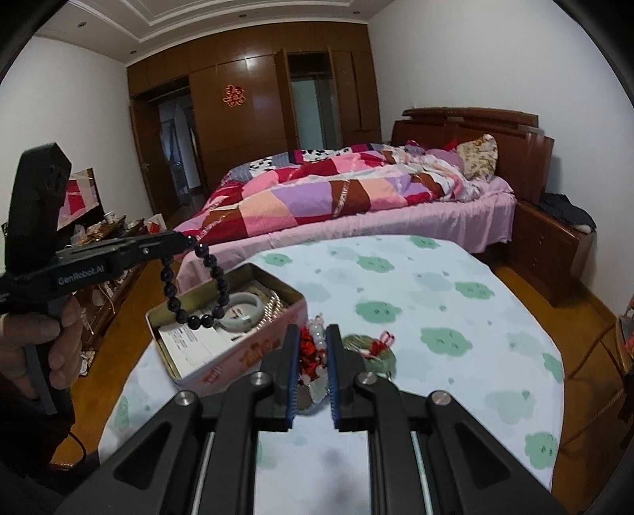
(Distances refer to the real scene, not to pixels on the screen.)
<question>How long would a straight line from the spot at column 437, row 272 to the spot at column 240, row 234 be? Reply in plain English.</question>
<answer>Around 0.79 m, point to point.</answer>
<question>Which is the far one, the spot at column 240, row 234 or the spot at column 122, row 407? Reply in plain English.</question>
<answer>The spot at column 240, row 234, it's more distant.</answer>
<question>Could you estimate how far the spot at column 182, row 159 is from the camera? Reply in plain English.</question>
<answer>It's roughly 3.91 m from the lens.</answer>
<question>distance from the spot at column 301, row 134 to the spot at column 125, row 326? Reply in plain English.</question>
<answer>My estimate is 3.74 m.</answer>
